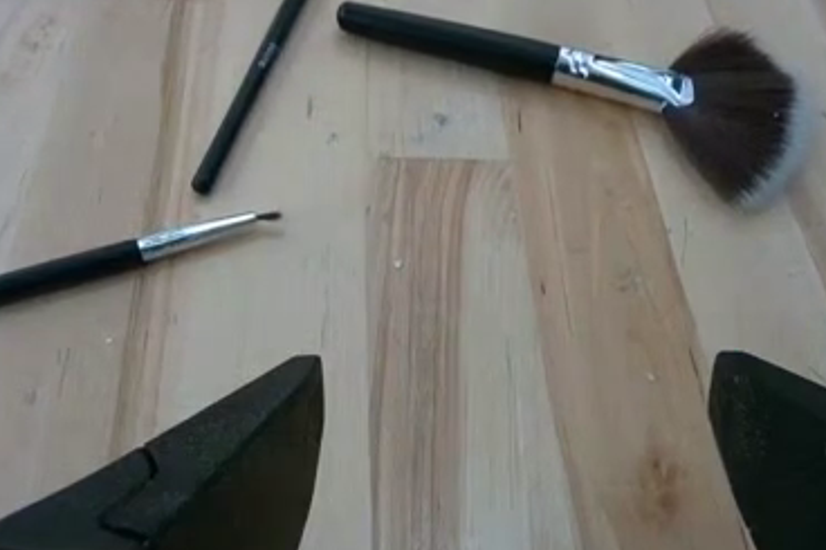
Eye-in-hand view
### Which direction, left or right as seen in the image, should the thin black brush at pixel column 1, row 283 be nudged to get it closer to the fluffy black brush at pixel column 571, row 70?
right

### Does a push to the right in the image carry the fluffy black brush at pixel column 571, row 70 toward or away from the thin black brush at pixel column 1, row 283?
away from

